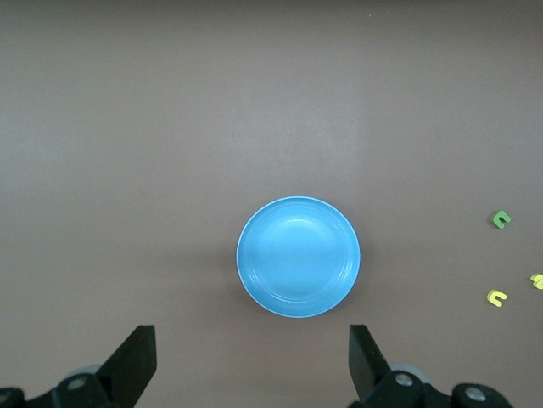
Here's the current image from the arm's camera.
sensor-to-surface at (294, 340) distance (m):
0.561
real distance the surface at (170, 373) to the surface at (329, 154) (m):
0.467
distance from camera to the surface at (48, 376) (m):
0.582
camera-to-surface at (359, 313) distance (m):
0.553
